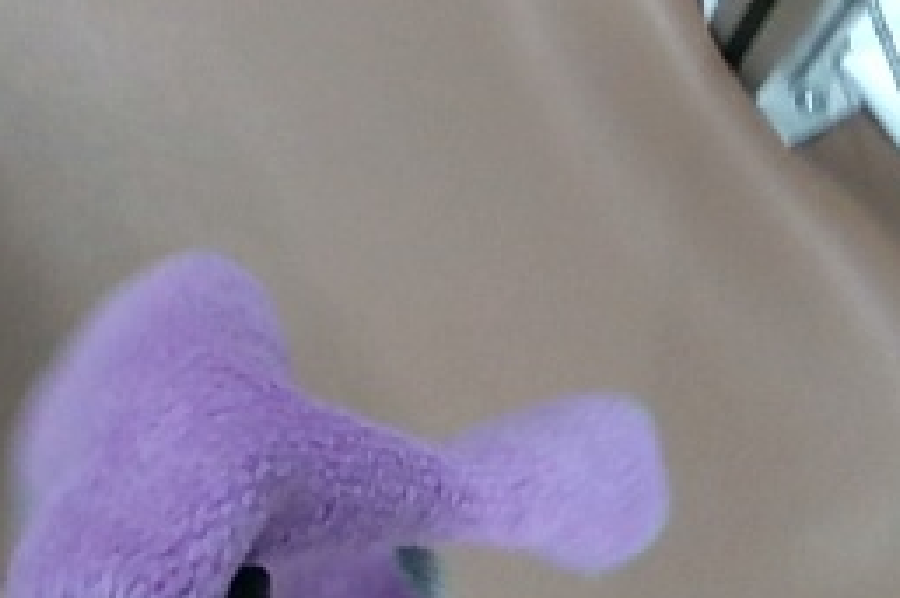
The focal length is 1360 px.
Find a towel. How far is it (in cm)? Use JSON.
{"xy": [180, 463], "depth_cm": 15.9}
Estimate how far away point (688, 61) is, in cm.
54.8
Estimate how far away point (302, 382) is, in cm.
51.5
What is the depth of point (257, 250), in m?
0.534
